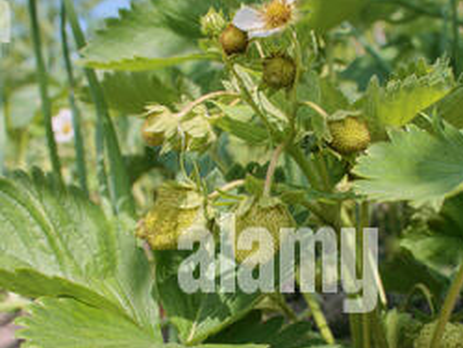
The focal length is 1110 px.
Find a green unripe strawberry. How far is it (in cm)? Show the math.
Pixel: (171, 217)
Edge pixels: (147, 241), (197, 193)
Span in the image = sqrt((197 - 147)**2 + (241 - 193)**2) = 69 px
Real span ~ 1.7 cm
Distance = focal length * real span / span in the image = 1110 * 1.7 / 69 = 27.3 cm
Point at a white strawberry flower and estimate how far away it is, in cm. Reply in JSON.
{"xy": [273, 10], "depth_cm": 26.0}
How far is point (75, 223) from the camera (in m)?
0.317
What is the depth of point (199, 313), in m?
0.316
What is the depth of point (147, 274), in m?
0.321
